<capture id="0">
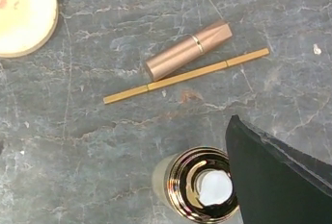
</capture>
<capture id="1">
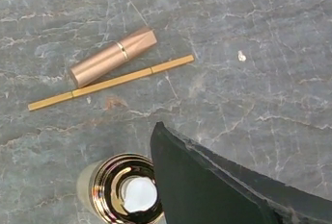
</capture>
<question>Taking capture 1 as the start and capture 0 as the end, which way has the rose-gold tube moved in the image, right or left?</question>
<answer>right</answer>
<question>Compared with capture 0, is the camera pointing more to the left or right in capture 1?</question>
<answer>right</answer>
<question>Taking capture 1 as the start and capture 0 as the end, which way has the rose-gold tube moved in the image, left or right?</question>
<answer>right</answer>
